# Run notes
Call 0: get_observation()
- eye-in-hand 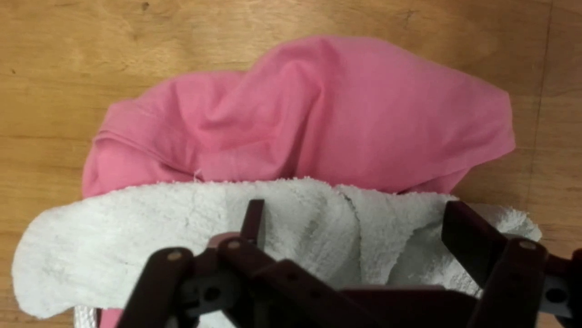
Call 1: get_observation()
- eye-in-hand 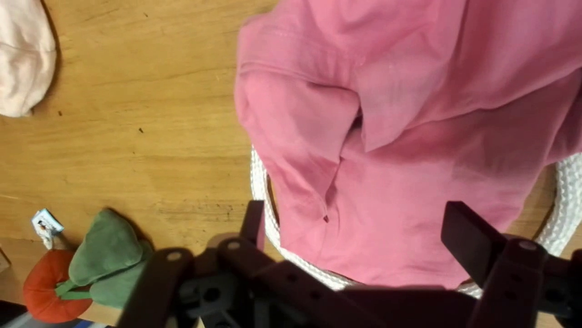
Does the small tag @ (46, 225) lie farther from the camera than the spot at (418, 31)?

Yes

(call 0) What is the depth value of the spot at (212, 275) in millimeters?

110

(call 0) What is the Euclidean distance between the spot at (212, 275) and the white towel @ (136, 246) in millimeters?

85

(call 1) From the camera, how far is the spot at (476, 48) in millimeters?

149

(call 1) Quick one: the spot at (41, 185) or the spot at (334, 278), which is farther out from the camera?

spot at (41, 185)

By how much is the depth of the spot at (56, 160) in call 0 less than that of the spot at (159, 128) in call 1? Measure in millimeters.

53

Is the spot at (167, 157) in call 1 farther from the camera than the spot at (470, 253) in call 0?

Yes

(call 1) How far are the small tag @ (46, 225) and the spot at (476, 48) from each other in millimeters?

485

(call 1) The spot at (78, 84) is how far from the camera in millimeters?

289

